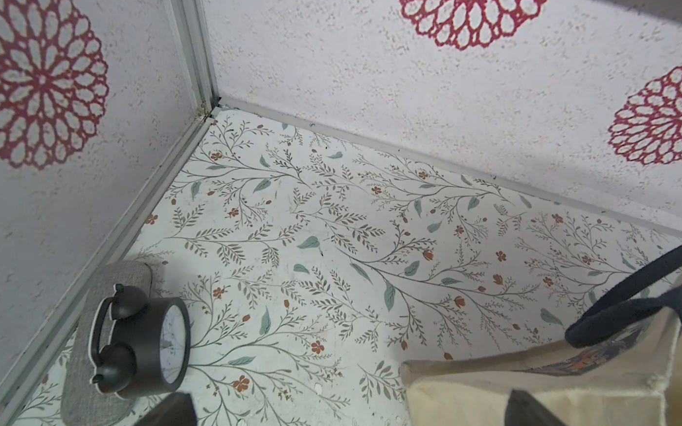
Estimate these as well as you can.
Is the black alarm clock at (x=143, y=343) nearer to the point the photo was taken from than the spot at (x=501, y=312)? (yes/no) yes
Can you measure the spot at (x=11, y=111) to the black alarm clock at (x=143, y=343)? Just about 9.5 inches.
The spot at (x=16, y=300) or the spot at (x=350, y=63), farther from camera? The spot at (x=350, y=63), by depth.
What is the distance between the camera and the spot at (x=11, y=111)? It's roughly 12.8 inches from the lens.
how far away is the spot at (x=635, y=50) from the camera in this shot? About 16.0 inches.
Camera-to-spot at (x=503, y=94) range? Looks like 19.3 inches.
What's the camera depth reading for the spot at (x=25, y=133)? 13.5 inches.
